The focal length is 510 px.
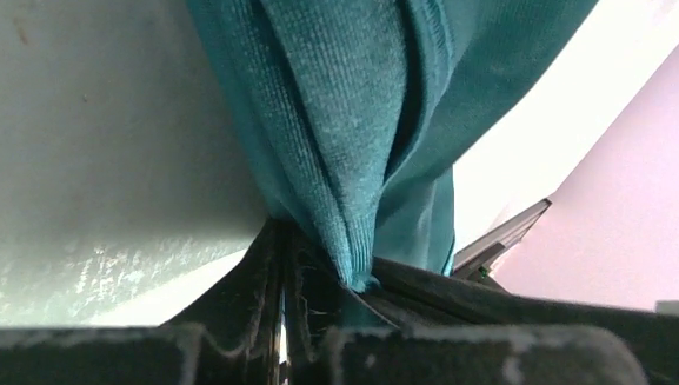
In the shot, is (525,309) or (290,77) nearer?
(290,77)

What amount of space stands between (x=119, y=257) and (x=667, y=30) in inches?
22.59

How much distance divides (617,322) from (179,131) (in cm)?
9.1

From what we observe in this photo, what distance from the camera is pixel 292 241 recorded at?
12.4cm

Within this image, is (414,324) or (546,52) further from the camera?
(546,52)

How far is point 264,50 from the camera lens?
0.08 m

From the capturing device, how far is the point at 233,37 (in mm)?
77

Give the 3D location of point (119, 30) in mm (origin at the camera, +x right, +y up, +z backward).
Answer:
(-32, 24, -70)

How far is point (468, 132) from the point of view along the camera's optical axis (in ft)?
0.51

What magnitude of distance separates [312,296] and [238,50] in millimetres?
44

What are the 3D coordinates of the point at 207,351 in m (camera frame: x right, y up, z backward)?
(-0.010, -0.012, -0.038)

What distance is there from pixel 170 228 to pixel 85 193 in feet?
0.09

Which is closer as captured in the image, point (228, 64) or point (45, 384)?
point (45, 384)

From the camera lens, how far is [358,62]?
0.295 ft

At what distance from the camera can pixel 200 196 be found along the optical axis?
11.3cm

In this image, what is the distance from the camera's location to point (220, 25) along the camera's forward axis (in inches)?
3.04

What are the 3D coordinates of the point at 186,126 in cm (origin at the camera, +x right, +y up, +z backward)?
(-3.0, 1.3, -9.4)

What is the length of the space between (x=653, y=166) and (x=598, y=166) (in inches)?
2.57

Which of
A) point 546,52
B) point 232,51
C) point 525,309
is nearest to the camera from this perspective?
point 232,51

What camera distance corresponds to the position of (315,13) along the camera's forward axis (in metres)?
0.08

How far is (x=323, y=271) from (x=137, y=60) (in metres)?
0.06

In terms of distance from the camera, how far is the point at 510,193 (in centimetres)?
46.0

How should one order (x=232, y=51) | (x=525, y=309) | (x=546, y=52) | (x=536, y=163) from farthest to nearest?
(x=536, y=163) → (x=546, y=52) → (x=525, y=309) → (x=232, y=51)
